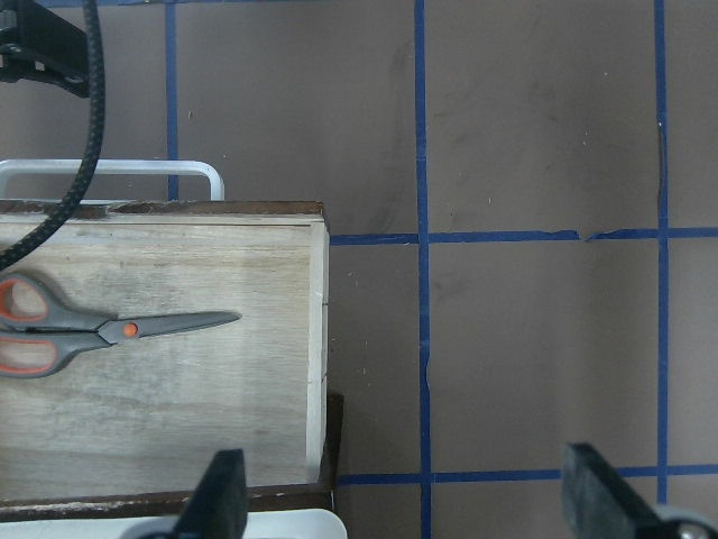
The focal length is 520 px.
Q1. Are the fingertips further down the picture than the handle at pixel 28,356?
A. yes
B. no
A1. A.

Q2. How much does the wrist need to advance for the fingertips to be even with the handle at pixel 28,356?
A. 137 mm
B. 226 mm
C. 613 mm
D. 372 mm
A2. B.

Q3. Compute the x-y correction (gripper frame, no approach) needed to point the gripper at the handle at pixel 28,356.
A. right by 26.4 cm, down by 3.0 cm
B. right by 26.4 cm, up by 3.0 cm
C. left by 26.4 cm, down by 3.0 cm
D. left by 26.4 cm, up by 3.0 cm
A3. C.

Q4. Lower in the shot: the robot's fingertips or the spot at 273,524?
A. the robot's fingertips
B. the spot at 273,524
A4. B.

